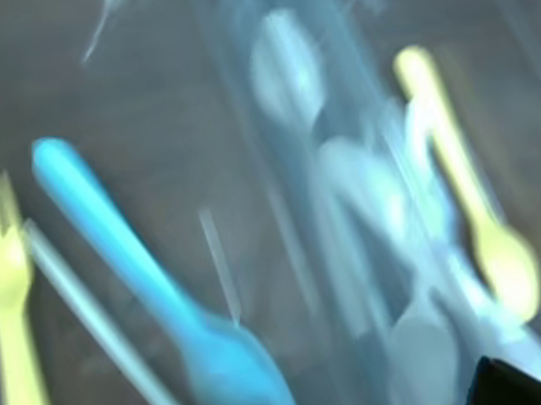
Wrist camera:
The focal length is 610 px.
> Looking at this photo, would you say the blue utensil seen at (144, 274) is nearer to the camera than the point at (370, 91)? Return a boolean.
True
> How far would I have to move to get from the point at (211, 277) to the blue utensil seen at (144, 274) in a straight line?
About 3.1 cm
> how much farther is the point at (406, 151) compared to the point at (175, 218)
About 5.2 cm
> What is the depth value of the point at (23, 238)?
About 25.1 cm
> What depth does the camera see the point at (244, 210) at?
About 29.9 cm
